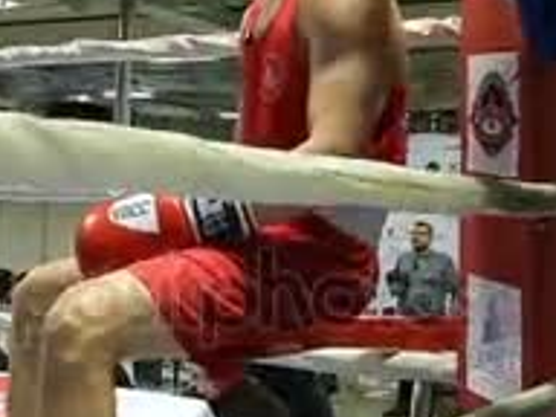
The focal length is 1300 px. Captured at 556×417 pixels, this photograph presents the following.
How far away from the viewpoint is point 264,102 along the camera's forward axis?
161 centimetres

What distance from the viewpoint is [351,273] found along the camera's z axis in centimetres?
154

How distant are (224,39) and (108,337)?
29.7 inches

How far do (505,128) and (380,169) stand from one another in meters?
0.57

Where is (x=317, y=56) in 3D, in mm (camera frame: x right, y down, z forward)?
(44, -172, 1465)

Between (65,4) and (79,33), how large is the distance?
2.26m

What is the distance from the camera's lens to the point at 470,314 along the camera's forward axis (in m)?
1.58

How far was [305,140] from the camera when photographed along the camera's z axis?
5.11 feet

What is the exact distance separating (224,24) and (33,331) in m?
9.09

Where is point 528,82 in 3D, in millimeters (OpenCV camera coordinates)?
(288, -146, 1516)

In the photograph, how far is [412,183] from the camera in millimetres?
1038

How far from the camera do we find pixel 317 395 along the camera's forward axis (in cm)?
366

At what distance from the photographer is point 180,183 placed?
0.70 m

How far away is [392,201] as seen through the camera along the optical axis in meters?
0.99

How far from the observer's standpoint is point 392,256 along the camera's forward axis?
7.66 meters

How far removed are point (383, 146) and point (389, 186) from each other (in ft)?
1.97

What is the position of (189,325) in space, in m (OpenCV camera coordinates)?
(-0.09, 0.12, 1.34)

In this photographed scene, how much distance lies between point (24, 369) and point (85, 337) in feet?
1.21

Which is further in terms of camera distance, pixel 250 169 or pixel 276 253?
pixel 276 253
